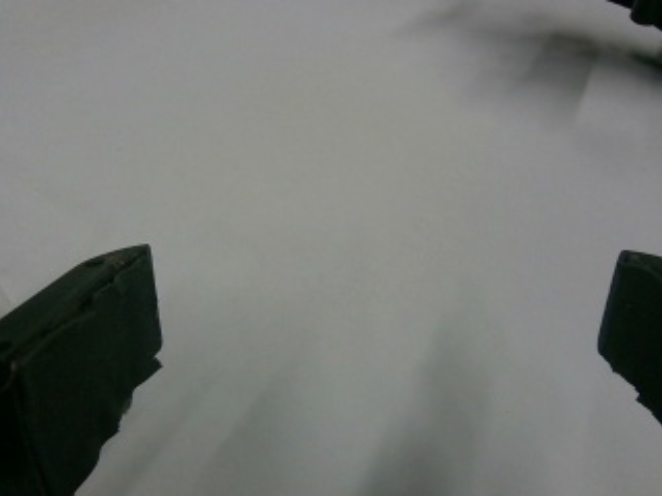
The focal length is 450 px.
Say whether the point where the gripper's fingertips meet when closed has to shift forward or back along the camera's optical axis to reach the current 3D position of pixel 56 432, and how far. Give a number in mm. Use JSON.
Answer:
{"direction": "back", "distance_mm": 53}

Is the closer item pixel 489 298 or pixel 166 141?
pixel 489 298

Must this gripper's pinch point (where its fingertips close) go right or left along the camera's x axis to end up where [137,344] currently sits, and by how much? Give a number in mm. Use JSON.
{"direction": "left", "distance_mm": 46}

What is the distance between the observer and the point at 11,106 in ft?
0.657

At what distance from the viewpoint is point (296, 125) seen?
228 mm

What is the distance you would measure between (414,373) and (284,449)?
48 mm

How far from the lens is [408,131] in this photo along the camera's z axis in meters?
0.241

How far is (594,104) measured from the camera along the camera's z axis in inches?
11.72

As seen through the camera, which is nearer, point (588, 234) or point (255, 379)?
point (255, 379)

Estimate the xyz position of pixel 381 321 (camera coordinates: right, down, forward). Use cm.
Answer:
(1.8, 2.6, 15.7)

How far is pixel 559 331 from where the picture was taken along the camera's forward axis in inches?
6.58

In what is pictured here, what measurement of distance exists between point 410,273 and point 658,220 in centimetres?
14.6

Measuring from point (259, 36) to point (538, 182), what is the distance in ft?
0.629

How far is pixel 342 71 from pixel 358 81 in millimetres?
13

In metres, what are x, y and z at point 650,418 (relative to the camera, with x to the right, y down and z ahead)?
(0.108, 0.058, 0.149)

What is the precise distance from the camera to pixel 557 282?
0.184m

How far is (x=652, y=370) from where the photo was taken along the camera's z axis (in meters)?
0.077

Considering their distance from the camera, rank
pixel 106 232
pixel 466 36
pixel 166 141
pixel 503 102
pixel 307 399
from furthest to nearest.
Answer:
pixel 466 36 → pixel 503 102 → pixel 166 141 → pixel 106 232 → pixel 307 399

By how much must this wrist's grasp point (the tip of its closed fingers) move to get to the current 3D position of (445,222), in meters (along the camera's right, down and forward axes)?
(0.039, -0.019, 0.084)

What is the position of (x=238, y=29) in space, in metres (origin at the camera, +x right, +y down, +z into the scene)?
(-0.059, -0.139, 0.287)

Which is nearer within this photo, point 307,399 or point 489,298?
point 307,399

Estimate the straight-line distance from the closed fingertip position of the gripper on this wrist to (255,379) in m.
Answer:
0.052

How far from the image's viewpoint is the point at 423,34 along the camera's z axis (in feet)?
1.093

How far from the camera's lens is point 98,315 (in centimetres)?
7.0

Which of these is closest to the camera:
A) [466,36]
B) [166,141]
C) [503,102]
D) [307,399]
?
[307,399]

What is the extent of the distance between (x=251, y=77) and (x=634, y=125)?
0.244 m

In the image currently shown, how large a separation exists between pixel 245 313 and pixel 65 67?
17.3 cm
